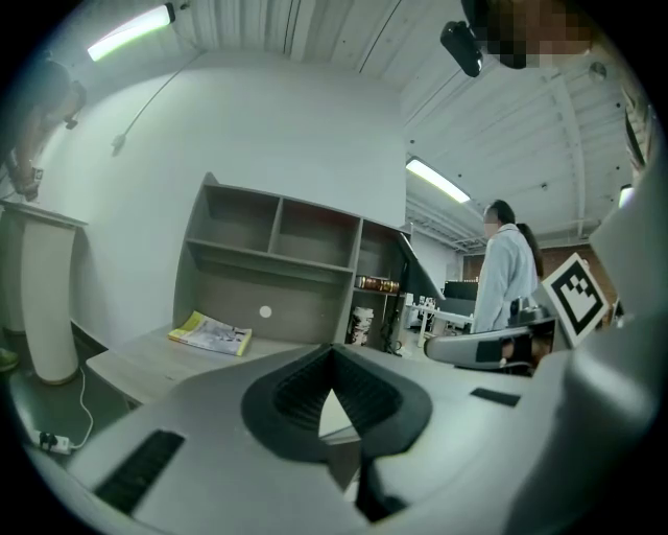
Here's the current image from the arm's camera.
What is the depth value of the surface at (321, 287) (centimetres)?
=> The surface at (321, 287) sits about 66.3 cm away.
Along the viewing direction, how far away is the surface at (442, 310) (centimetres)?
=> It's about 226.5 cm away.
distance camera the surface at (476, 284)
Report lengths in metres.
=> Looks like 1.808 m.
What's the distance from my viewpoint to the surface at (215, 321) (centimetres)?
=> The depth is 53.6 cm.
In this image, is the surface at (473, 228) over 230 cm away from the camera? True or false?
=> true
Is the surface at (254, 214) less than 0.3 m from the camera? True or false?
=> false
